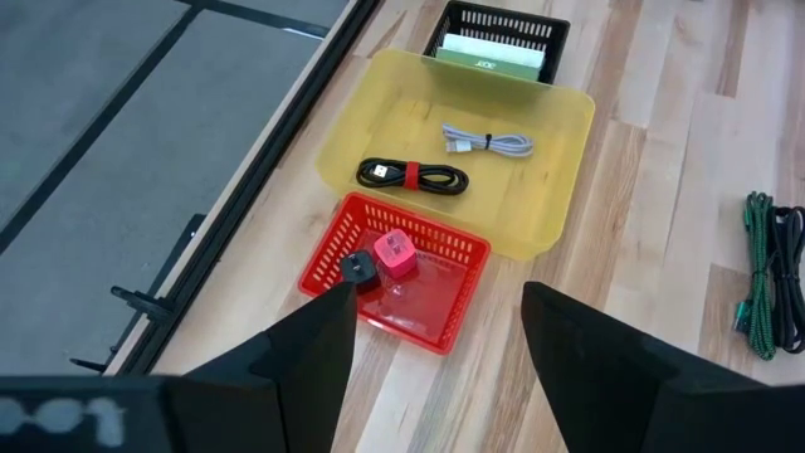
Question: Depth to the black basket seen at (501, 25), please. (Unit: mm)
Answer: 523 mm

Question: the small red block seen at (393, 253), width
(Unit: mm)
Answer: 38 mm

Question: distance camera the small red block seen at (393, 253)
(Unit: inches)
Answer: 15.8 in

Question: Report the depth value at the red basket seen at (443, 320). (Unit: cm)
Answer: 40.9 cm

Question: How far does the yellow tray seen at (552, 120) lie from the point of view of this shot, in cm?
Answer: 47.6 cm

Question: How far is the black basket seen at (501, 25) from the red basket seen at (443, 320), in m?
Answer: 0.381 m

